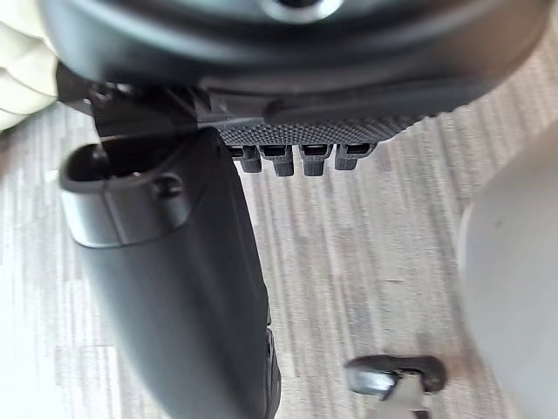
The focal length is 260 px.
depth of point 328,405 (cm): 56.1
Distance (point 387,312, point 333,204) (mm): 253
